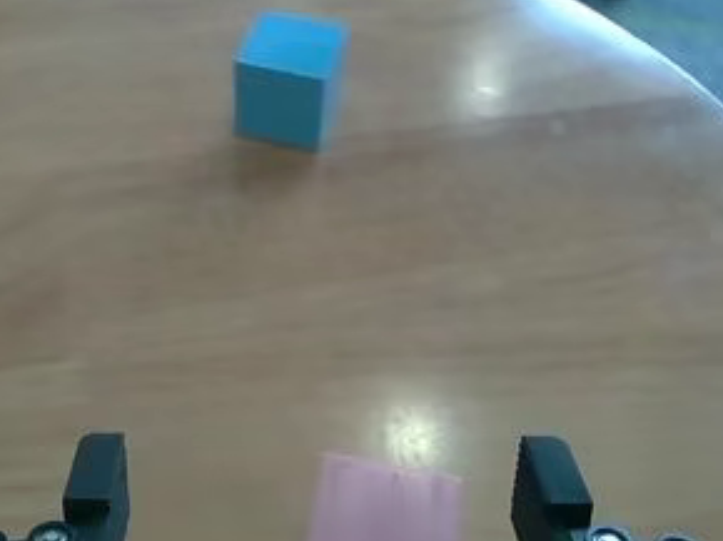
Wider than 2 cm? I mean the blue block. (Y/N) Answer: Y
From where this photo was taken, how far away is the blue block? Answer: 31.2 cm
